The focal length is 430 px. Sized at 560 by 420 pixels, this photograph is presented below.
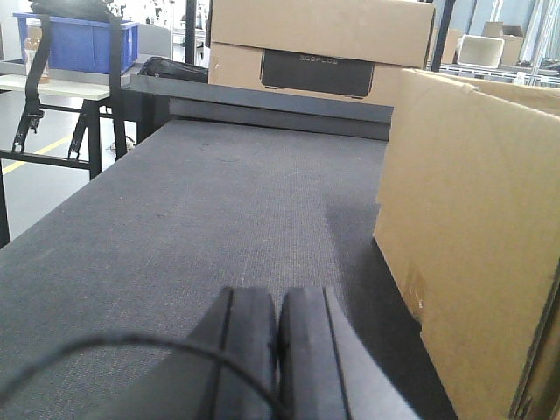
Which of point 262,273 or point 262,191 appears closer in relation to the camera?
point 262,273

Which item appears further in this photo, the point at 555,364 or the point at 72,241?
the point at 72,241

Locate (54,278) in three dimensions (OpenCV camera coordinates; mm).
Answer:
(-183, 75, 372)

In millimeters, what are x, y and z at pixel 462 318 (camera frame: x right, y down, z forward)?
(120, 79, 271)

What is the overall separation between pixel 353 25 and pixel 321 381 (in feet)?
3.052

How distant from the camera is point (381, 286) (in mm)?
412

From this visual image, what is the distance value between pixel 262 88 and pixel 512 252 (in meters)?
0.784

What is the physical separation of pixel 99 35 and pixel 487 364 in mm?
1410

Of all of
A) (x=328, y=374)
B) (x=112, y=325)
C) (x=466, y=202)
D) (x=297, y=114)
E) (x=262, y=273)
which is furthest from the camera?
(x=297, y=114)

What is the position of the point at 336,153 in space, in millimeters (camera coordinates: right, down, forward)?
(128, -72, 827)

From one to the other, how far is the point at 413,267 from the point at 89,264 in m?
0.286

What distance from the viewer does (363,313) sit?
14.52 inches

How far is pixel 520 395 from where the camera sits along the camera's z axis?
20.7 cm

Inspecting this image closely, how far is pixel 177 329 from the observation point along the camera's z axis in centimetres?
32.7

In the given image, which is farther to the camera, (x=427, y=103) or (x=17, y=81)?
(x=17, y=81)

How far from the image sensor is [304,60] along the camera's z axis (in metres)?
0.930

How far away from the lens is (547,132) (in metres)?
0.199

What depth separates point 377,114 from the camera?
94.8cm

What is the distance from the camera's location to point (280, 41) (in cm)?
91.5

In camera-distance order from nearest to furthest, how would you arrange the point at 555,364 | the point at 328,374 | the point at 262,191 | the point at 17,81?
the point at 328,374
the point at 555,364
the point at 262,191
the point at 17,81

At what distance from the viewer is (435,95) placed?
33.9 centimetres

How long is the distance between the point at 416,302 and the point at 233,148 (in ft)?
1.661

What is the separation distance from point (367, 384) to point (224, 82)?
922 mm
